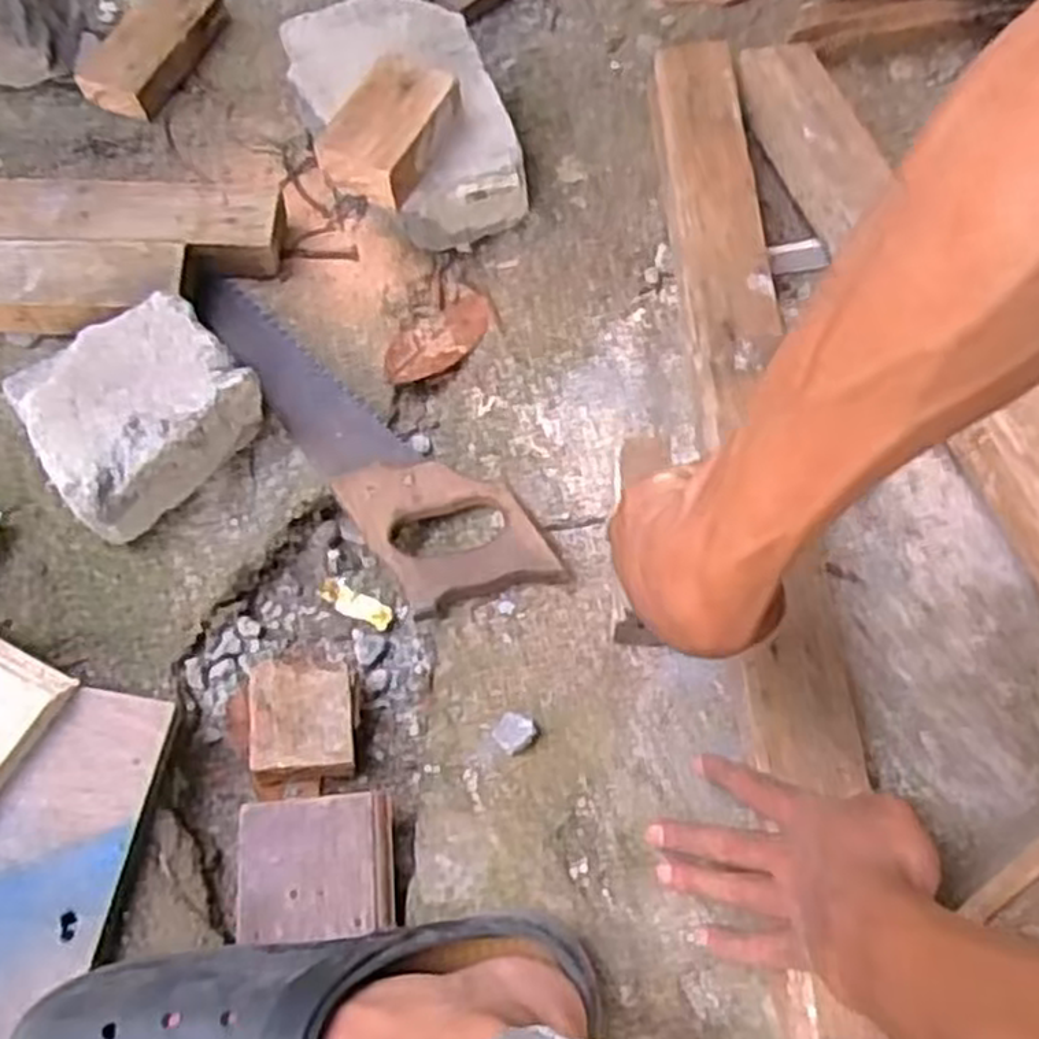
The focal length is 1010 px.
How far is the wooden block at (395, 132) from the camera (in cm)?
69.3
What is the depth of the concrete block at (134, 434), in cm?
65.8
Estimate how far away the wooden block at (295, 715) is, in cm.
62.5
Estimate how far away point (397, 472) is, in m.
0.674
